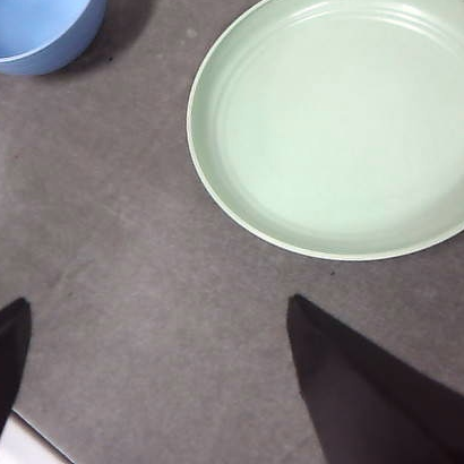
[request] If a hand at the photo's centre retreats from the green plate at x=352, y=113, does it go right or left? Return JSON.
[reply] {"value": "left"}
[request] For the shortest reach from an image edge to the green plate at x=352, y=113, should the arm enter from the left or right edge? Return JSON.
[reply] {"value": "right"}
